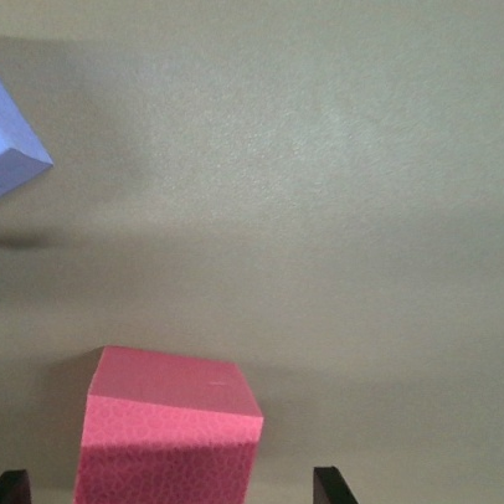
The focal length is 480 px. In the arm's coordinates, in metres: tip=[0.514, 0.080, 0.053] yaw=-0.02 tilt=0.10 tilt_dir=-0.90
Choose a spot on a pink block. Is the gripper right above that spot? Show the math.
Pink block: at (173, 422)
Going straight down, the gripper lands at: (173, 472)
Error right in the picture ≈ 0.000 m
Error up in the picture ≈ 0.018 m
Picture right, in the arm's axes = (cos(yaw), sin(yaw)) = (cos(-0.02), sin(-0.02)) = (1.000, -0.020)
Picture up, in the arm's axes = (-sin(yaw), cos(yaw)) = (0.020, 1.000)
Move = error right * picture right + error up * picture up = 0.000 * (1.000, -0.020) + 0.018 * (0.020, 1.000) = (0.000, 0.018) m
New position = tip + move = (0.514, 0.080) + (0.000, 0.018) = (0.514, 0.098) m
Distance to move = sqrt(0.000^2 + 0.018^2) = 0.018 m
Lined up (within 0.02 m)? 0.018 < 0.02, so yes
